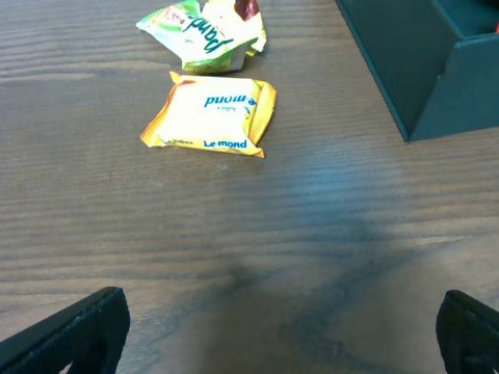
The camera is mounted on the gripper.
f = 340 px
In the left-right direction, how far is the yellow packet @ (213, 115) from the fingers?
4.2 cm to the left
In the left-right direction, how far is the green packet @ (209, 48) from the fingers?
4.9 cm to the left
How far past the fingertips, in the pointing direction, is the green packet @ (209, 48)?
18.3 cm
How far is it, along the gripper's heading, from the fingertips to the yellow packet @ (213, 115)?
14.4 cm
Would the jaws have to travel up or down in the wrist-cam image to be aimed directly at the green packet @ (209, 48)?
Up
